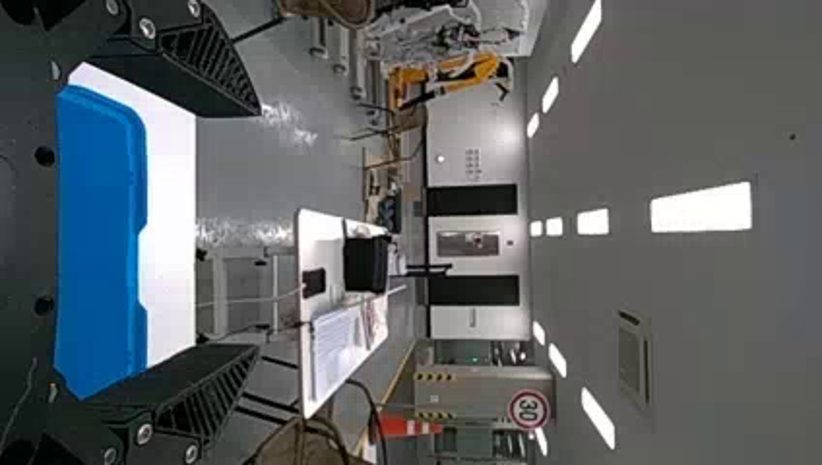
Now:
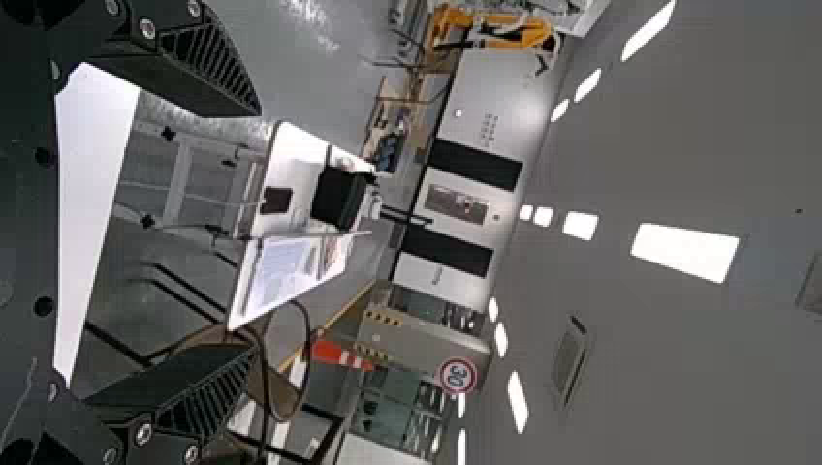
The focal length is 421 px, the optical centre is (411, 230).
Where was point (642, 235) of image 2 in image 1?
[656, 210]
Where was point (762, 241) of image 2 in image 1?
[773, 175]
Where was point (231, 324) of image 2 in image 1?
[307, 411]
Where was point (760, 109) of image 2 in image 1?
[717, 61]
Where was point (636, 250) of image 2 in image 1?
[656, 226]
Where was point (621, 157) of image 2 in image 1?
[607, 147]
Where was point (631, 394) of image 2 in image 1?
[709, 368]
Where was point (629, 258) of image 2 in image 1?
[651, 236]
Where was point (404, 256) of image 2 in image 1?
[434, 309]
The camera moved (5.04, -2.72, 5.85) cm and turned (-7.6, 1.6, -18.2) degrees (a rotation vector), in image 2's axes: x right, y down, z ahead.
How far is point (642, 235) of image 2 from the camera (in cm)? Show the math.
Same point in image 1: (656, 210)
Lens distortion: small
Corrected for the turn = (656, 210) rotated by (7.6, -1.6, 18.2) degrees = (644, 230)
Disparity in y = 230 - 235 = -5 px, too small to triangulate
Depth ≈ 339.0 cm
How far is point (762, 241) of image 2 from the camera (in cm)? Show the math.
Same point in image 1: (773, 175)
Lens distortion: small
Corrected for the turn = (773, 175) rotated by (7.6, -1.6, 18.2) degrees = (764, 234)
Disparity in y = 234 - 241 = -7 px, too small to triangulate
Depth ≈ 210.0 cm
